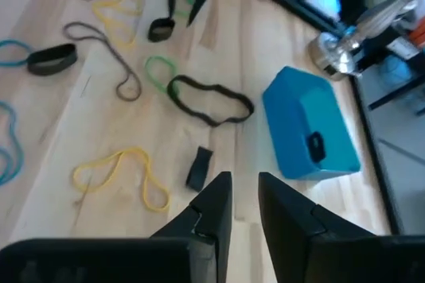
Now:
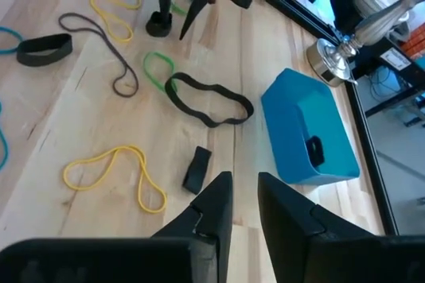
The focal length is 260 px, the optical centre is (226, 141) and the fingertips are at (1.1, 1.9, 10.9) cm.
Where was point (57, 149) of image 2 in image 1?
[67, 153]
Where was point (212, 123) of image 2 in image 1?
[214, 123]
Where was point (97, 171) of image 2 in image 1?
[104, 173]
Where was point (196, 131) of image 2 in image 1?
[197, 131]
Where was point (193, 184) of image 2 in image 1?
[195, 183]
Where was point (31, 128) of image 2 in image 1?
[42, 135]
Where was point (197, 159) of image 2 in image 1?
[199, 159]
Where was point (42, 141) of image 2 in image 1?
[53, 146]
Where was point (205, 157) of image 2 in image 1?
[206, 157]
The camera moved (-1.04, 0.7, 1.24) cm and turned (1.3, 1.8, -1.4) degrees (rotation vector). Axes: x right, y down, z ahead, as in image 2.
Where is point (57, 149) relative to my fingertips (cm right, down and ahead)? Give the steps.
Same point in image 1: (67, 153)
Lens distortion: small
Corrected for the turn = (67, 153) rotated by (-1.3, -1.8, 1.4) degrees = (55, 155)
Parallax in y = 155 - 149 = 6 px, too small to triangulate
Estimated depth: about 24.7 cm
Right of the camera: about -16.2 cm
Down from the camera: about 0.8 cm
From the fingertips = (right, down, depth) - fingertips = (-16.2, 0.8, 24.7) - (1.1, 1.9, 10.9) = (-17.3, -1.1, 13.8) cm
Between the fingers? no
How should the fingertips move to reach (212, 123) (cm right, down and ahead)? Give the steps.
Same point in image 1: (214, 123)
Lens distortion: small
Corrected for the turn = (214, 123) rotated by (-1.3, -1.8, 1.4) degrees = (206, 129)
Parallax in x = 206 - 212 = -6 px, too small to triangulate
Estimated depth: about 36.3 cm
Right of the camera = (x - centre x) * depth / focal length = (212 - 226) * 36.3 / 260 = -2.0 cm
Down from the camera = (y - centre y) * depth / focal length = (123 - 141) * 36.3 / 260 = -2.5 cm
From the fingertips = (right, down, depth) - fingertips = (-2.0, -2.5, 36.3) - (1.1, 1.9, 10.9) = (-3.1, -4.4, 25.4) cm
Between the fingers? no
